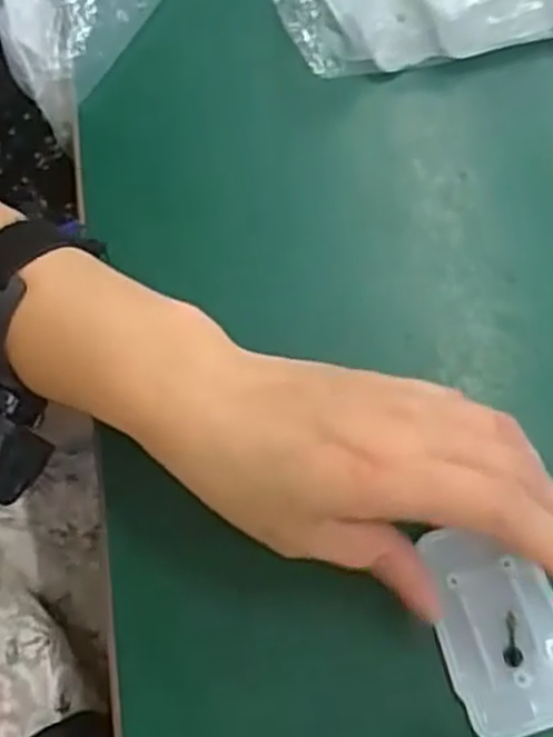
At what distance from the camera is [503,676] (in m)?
0.310

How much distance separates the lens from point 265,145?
1.259 feet

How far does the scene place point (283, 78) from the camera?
386mm

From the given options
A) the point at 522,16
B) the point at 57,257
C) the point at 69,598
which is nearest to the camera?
the point at 57,257

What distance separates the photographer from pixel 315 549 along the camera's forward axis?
286 mm

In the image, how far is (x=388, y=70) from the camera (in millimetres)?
377

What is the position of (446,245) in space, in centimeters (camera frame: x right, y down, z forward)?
(7.4, -5.5, 35.8)

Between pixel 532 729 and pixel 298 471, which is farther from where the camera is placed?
pixel 532 729

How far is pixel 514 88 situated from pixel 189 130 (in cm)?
15.4

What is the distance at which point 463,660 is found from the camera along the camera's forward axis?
0.313m

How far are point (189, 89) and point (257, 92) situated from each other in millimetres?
34

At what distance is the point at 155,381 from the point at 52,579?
0.646 ft

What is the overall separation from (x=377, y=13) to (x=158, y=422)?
0.223m

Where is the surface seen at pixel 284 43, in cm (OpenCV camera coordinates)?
(0.4, -16.3, 39.2)

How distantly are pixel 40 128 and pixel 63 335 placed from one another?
1.061 ft

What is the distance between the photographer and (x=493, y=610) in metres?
0.315

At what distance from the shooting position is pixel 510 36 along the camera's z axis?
37.3 centimetres

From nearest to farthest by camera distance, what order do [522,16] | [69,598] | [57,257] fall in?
[57,257] → [522,16] → [69,598]

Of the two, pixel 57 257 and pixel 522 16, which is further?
pixel 522 16

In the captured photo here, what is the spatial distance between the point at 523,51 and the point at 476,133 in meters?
0.049

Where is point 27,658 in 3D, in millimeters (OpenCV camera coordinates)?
(-110, 125, 375)

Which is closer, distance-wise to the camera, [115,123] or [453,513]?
[453,513]

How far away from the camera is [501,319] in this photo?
1.138 ft
